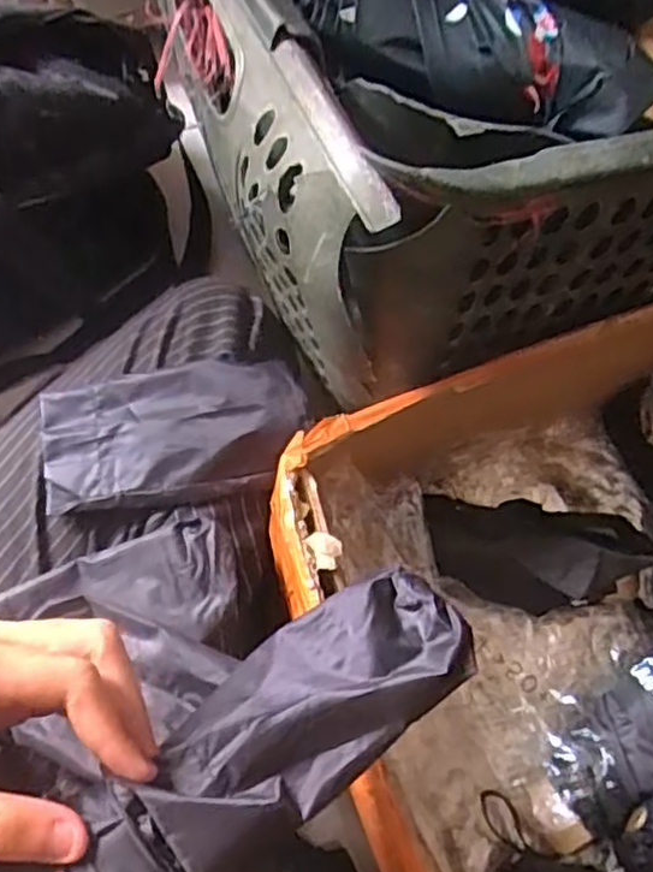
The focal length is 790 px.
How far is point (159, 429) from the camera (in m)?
0.465
